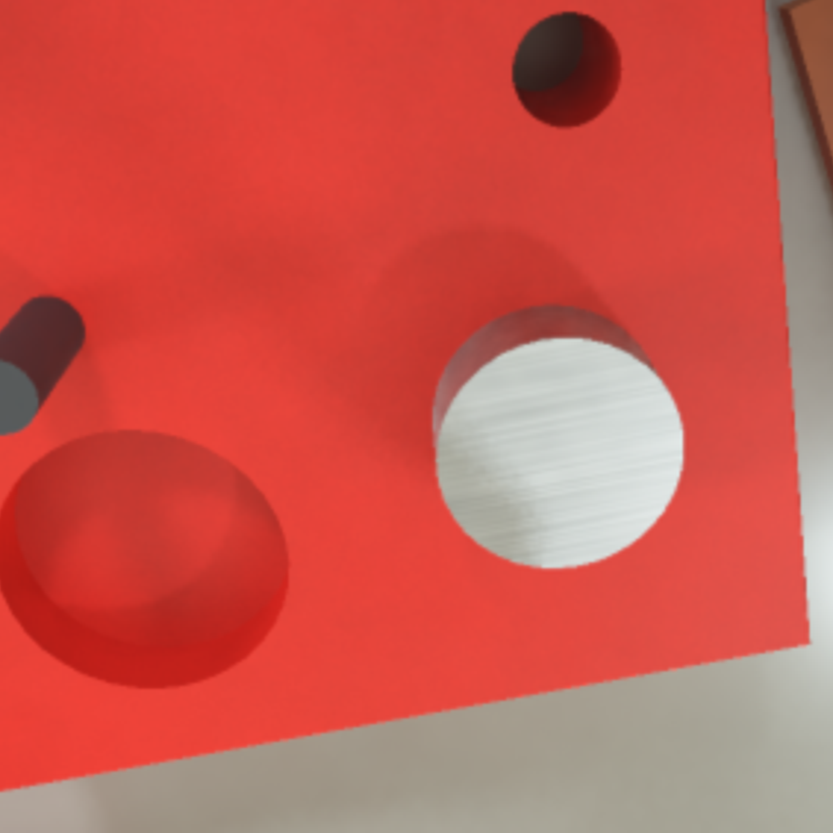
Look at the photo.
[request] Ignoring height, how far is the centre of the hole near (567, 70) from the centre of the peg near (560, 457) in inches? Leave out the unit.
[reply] 2
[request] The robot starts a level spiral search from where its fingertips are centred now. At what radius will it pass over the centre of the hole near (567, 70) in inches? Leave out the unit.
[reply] 3
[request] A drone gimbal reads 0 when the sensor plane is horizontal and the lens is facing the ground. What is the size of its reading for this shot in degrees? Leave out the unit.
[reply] 21
